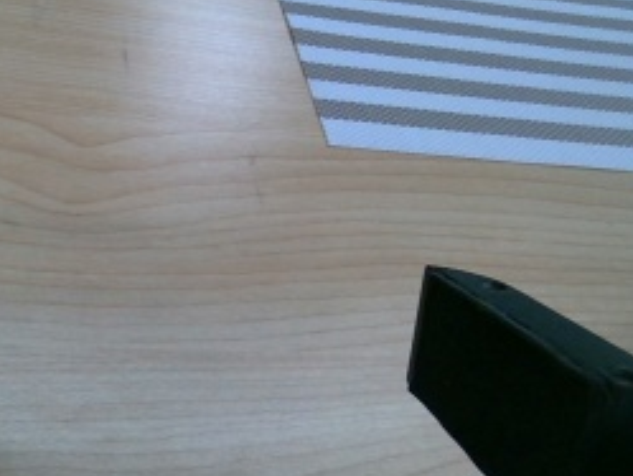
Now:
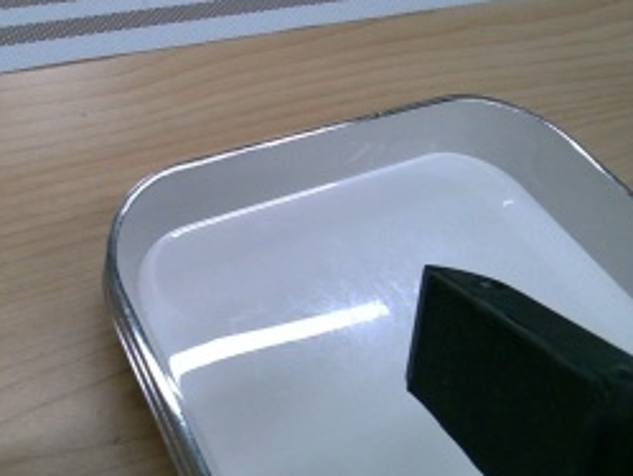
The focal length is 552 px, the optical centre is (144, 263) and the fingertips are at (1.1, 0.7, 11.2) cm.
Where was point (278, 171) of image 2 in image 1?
out of view
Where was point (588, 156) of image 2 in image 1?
out of view
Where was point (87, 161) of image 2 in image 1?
[626, 271]
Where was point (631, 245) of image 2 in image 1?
out of view
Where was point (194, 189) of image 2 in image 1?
out of view
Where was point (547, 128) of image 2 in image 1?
out of view
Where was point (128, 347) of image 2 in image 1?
out of view
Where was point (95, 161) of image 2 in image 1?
out of view
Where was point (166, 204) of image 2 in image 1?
out of view
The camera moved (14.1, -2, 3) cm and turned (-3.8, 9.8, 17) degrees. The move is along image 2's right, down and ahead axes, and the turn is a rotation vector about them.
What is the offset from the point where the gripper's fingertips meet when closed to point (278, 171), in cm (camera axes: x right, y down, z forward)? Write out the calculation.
In image 1: out of view, so can't triangulate
Depth ≈ 16.5 cm
Right of the camera = (x - centre x) × depth / focal length = (278 - 144) × 16.5 / 552 = 4.0 cm
Down from the camera = (y - centre y) × depth / focal length = (171 - 263) × 16.5 / 552 = -2.8 cm
Offset = (right, down, depth) - fingertips = (4.0, -2.8, 16.5) - (1.1, 0.7, 11.2) = (2.9, -3.5, 5.3) cm
Would closing now pinch that exact spot? no
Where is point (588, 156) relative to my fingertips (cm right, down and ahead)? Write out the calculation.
In image 1: out of view, so can't triangulate
Depth ≈ 16.2 cm
Right of the camera ≈ 13.2 cm
Down from the camera ≈ -3.2 cm
Offset = (right, down, depth) - fingertips = (13.2, -3.2, 16.2) - (1.1, 0.7, 11.2) = (12.1, -3.9, 5.0) cm
Would closing now pinch that exact spot? no
